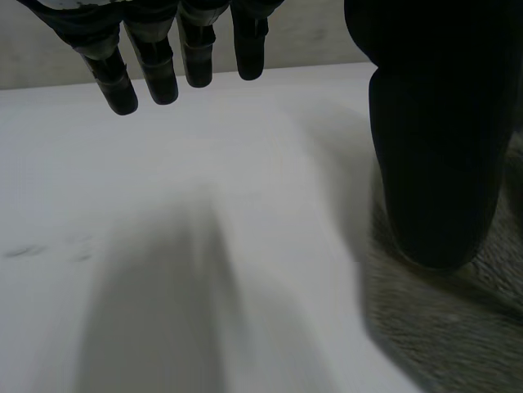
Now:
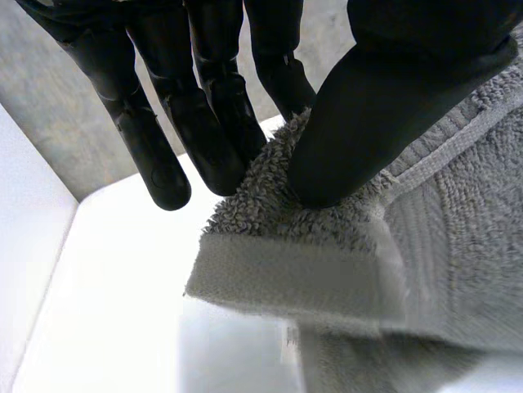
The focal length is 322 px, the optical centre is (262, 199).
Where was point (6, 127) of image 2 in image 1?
out of view
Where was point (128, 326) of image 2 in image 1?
out of view
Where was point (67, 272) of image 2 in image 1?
out of view
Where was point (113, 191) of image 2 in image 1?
[6, 96]
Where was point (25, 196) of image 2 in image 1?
out of view
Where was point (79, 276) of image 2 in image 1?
out of view
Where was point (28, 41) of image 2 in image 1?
out of view
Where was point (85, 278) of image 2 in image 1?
out of view
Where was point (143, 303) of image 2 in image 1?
out of view
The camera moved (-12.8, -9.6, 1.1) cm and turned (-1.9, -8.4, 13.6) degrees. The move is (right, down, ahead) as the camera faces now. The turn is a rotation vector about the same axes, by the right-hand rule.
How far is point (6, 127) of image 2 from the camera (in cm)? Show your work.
Match in image 1: out of view, so can't triangulate
Depth by eye ≈ 56.8 cm
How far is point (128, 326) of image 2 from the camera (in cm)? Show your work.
Match in image 1: out of view, so can't triangulate
Depth by eye ≈ 39.4 cm
